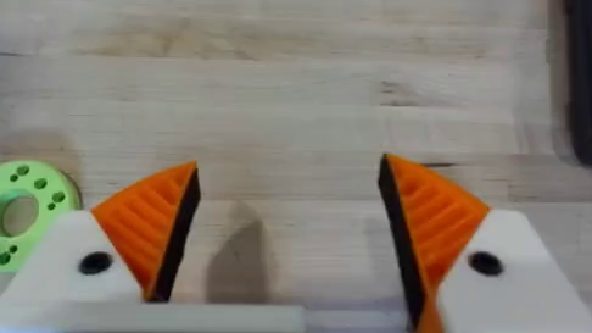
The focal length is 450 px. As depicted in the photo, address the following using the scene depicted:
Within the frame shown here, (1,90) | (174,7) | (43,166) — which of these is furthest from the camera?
(174,7)

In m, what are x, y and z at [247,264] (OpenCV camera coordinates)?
(-0.040, 0.080, 0.370)

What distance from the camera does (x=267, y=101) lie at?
41.4 centimetres

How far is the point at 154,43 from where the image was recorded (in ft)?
1.380

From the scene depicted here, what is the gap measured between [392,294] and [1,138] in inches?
14.16

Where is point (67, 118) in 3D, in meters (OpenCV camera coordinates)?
(-0.205, -0.043, 0.389)

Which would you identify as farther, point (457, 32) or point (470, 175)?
point (457, 32)

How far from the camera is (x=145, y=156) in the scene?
15.23 inches

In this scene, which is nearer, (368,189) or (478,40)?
(368,189)

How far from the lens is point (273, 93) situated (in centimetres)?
41.8

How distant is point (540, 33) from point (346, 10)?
204 mm

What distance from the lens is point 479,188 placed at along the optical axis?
410mm

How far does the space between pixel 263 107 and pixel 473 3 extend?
10.05 inches

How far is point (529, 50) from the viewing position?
461 mm

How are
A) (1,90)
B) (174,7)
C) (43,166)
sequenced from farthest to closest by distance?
1. (174,7)
2. (1,90)
3. (43,166)

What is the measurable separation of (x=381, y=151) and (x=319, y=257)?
4.43 inches

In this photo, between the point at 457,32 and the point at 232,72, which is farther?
the point at 457,32

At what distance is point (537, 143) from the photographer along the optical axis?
16.92 inches

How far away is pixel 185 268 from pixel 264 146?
0.406 ft

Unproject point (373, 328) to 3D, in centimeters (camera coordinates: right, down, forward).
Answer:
(6.1, 12.9, 36.6)

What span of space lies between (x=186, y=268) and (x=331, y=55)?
0.788 feet

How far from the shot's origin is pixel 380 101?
1.399 feet

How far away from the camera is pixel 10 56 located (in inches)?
15.78
